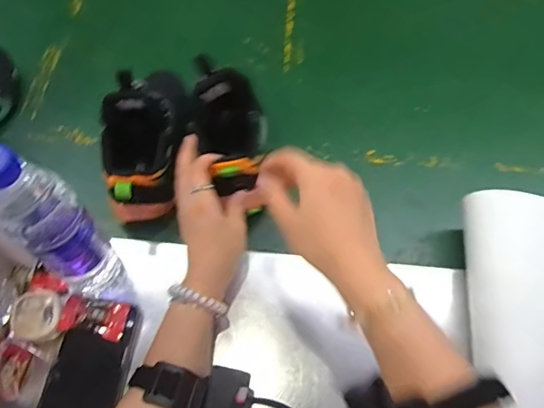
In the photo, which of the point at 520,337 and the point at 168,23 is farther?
the point at 168,23

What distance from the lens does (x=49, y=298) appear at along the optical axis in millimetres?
492

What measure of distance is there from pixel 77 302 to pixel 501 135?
0.579 meters

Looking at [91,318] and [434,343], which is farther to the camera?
[91,318]

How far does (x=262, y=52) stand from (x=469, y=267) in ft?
1.409

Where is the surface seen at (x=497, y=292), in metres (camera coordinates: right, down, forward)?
(0.230, 0.091, 0.499)

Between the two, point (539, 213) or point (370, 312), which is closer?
point (370, 312)

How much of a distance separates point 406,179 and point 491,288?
17.5 cm

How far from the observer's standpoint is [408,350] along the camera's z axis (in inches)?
12.37

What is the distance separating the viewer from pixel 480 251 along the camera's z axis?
514 mm

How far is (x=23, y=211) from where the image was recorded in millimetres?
397

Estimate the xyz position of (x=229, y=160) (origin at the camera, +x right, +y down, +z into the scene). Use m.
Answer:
(-0.045, -0.045, 0.492)

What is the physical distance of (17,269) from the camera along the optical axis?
0.510 metres

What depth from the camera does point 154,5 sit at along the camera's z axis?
0.786 m

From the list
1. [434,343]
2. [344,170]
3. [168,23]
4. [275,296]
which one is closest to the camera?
[434,343]

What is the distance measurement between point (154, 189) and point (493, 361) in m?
0.394

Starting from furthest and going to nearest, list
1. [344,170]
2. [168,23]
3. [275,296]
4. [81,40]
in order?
[168,23]
[81,40]
[275,296]
[344,170]

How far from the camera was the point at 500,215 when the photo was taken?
519mm

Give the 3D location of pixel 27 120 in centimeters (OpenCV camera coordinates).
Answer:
(-35.2, -12.0, 66.4)

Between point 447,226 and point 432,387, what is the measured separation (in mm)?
308

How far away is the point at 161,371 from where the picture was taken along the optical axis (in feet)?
1.370

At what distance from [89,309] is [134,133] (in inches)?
8.33

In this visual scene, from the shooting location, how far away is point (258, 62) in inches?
28.10
